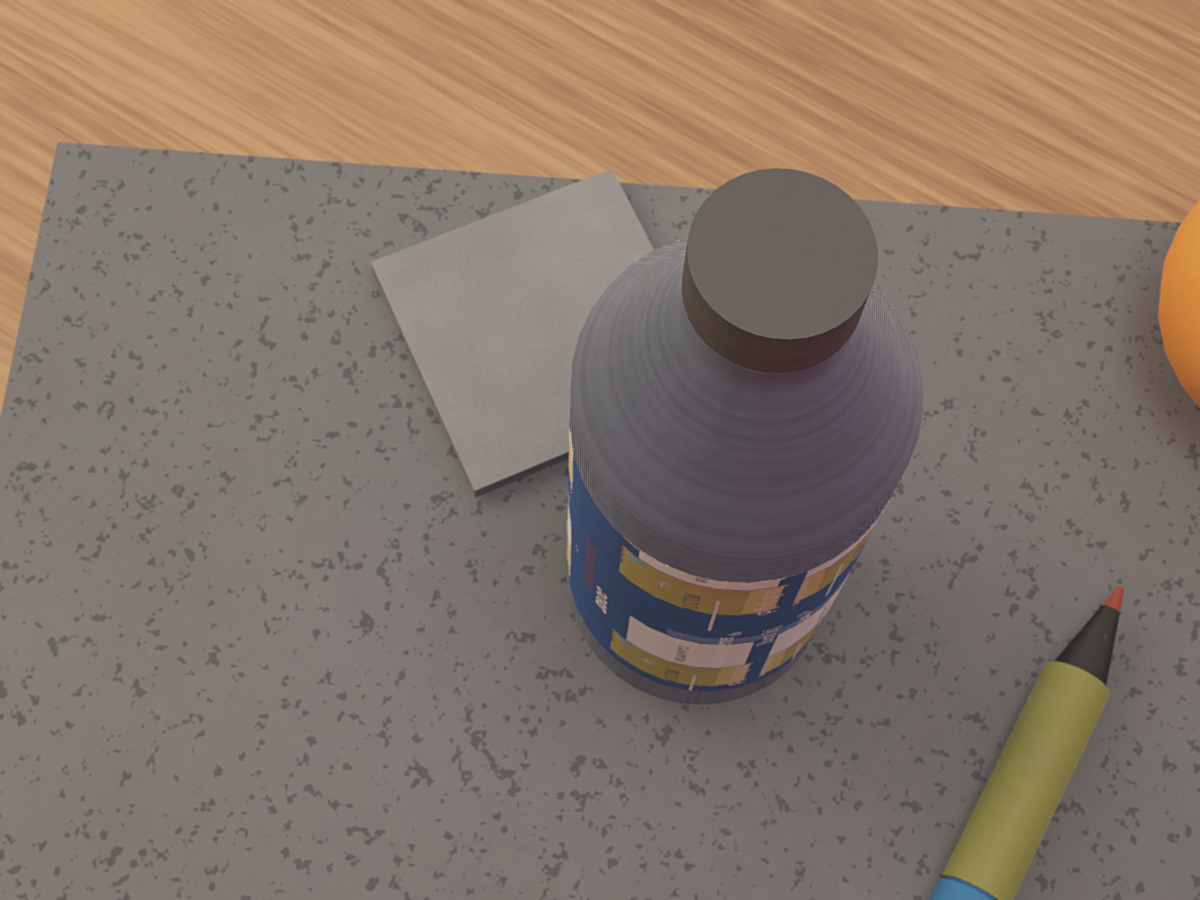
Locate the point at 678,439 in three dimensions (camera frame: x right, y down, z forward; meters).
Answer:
(0.014, -0.002, 0.296)

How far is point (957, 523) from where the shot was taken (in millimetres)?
441

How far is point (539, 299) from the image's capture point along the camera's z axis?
455 mm

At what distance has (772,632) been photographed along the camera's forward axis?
0.365 m

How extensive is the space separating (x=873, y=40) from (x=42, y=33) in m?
0.236

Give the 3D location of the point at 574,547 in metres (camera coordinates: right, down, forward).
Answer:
(-0.006, 0.022, 0.381)

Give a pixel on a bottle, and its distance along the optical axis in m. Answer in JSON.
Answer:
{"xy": [734, 438], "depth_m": 0.291}

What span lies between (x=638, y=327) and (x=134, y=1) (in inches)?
10.24

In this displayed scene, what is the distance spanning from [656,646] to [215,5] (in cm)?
23.8

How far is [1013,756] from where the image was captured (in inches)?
15.99

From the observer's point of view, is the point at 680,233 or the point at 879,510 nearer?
the point at 879,510

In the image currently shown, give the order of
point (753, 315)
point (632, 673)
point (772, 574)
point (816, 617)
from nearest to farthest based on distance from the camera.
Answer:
point (753, 315), point (772, 574), point (816, 617), point (632, 673)

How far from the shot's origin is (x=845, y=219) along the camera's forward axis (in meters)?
0.272

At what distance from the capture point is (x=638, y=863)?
409mm

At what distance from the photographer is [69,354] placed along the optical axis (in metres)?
0.452

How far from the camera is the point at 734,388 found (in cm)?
28.5

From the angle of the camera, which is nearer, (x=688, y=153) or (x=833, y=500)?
(x=833, y=500)
